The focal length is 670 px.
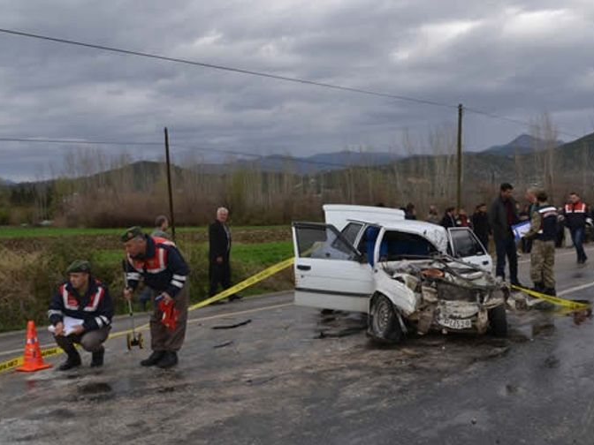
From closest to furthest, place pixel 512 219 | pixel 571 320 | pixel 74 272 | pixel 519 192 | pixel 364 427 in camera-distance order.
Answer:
1. pixel 364 427
2. pixel 74 272
3. pixel 571 320
4. pixel 512 219
5. pixel 519 192

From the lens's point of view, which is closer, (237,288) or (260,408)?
(260,408)

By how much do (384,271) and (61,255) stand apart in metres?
7.83

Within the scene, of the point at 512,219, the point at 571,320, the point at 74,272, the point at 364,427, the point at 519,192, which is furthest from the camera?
the point at 519,192

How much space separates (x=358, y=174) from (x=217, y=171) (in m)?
16.2

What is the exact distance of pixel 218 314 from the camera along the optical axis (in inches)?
476

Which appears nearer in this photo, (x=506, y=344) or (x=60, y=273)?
(x=506, y=344)

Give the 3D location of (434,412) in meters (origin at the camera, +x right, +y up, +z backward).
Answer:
(1.12, -1.56, -5.47)

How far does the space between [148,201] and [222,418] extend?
69365 mm

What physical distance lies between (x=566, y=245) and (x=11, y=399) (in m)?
22.8

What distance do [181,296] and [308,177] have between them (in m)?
67.6

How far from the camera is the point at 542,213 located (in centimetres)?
1150

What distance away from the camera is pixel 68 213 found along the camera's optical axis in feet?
254

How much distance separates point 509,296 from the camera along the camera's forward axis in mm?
8724

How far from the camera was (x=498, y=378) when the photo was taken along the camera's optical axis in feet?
21.1

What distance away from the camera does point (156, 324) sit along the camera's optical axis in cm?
786

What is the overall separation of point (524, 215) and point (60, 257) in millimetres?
11225

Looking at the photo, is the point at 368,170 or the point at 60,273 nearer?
the point at 60,273

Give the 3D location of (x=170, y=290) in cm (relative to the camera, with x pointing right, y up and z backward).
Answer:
(-144, -77, -764)

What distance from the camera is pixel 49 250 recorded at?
550 inches

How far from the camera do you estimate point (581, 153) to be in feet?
225

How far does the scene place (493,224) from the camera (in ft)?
40.9

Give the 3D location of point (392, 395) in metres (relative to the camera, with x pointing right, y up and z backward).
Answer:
(0.86, -1.56, -6.03)
